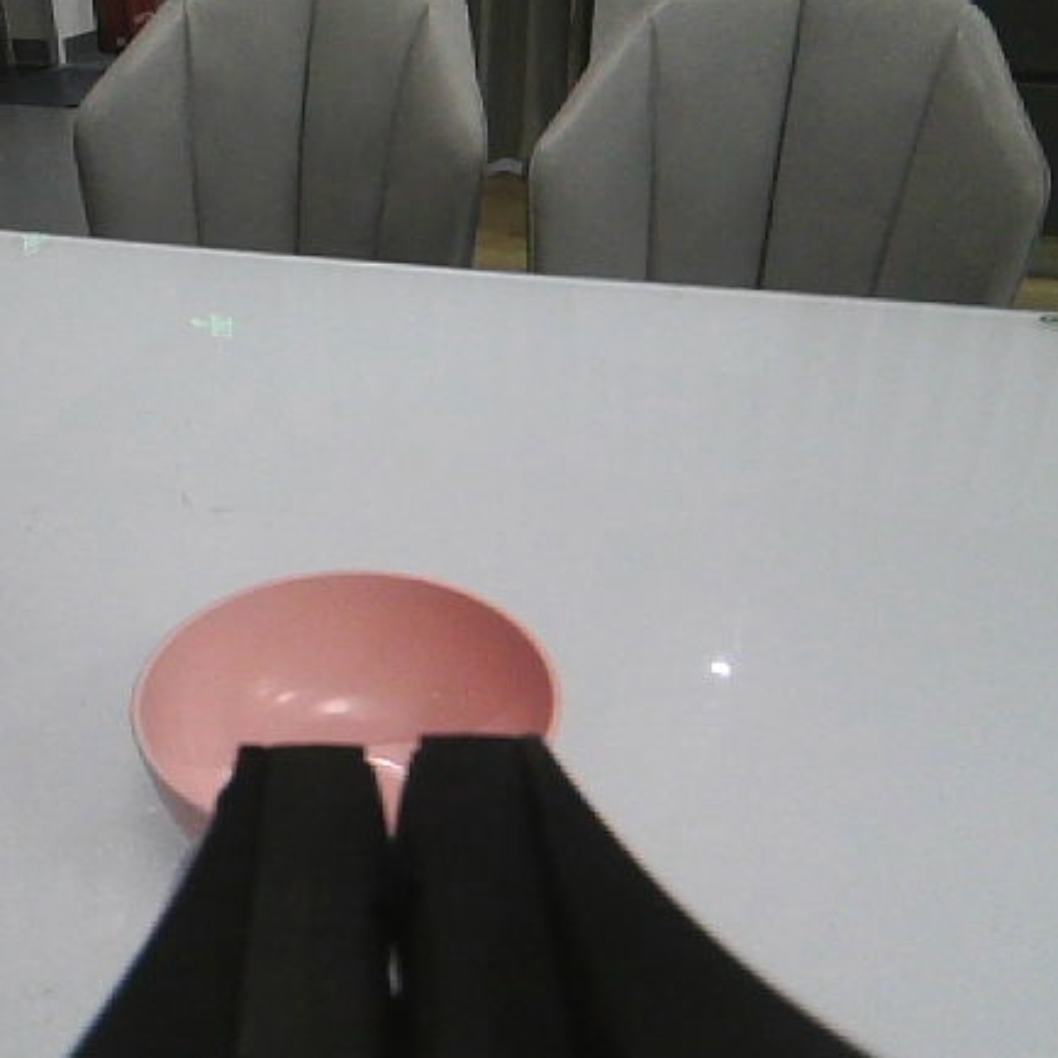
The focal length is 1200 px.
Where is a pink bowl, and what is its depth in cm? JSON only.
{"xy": [347, 688], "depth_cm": 43.6}
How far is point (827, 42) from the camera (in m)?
1.220
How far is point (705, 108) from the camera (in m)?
1.253
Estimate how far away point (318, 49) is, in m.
1.402
